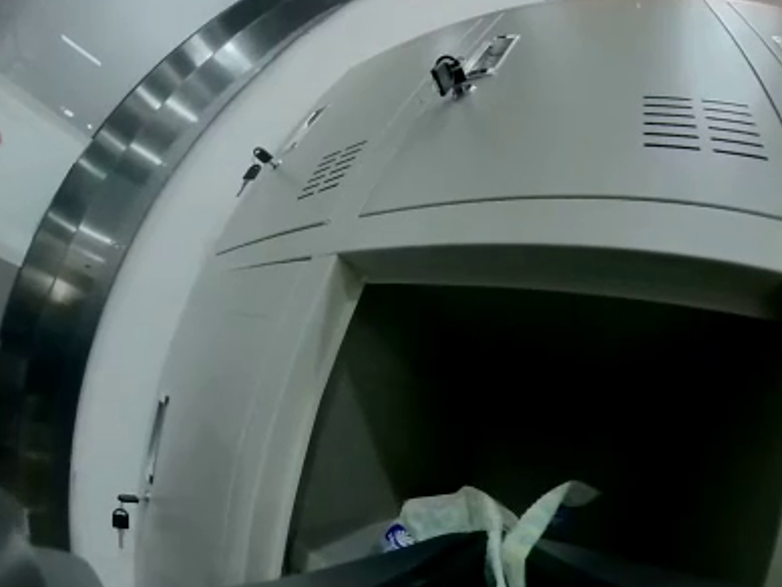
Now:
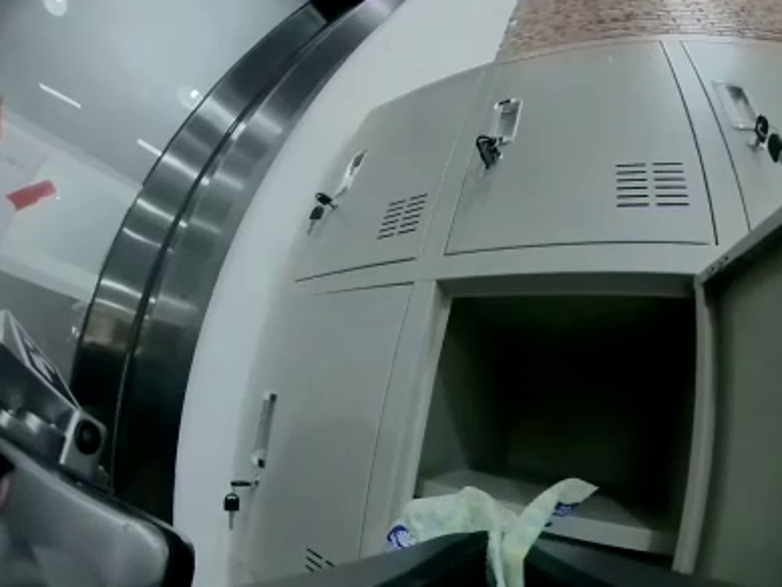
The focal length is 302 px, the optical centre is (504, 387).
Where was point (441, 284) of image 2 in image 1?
[346, 260]
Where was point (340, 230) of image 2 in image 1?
[272, 192]
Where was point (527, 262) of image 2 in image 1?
[476, 225]
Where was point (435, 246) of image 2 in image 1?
[352, 205]
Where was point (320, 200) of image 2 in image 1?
[258, 156]
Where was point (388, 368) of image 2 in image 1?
[257, 386]
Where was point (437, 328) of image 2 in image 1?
[334, 325]
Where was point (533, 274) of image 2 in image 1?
[483, 245]
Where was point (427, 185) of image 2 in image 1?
[371, 130]
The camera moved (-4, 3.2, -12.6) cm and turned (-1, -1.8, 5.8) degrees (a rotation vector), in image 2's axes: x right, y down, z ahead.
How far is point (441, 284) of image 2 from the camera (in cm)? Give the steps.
Match in image 1: (346, 260)
Lens distortion: too large to triangulate
Depth ~ 30.9 cm
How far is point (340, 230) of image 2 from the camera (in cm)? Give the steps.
Match in image 1: (272, 192)
Lens distortion: too large to triangulate
Depth ~ 40.1 cm
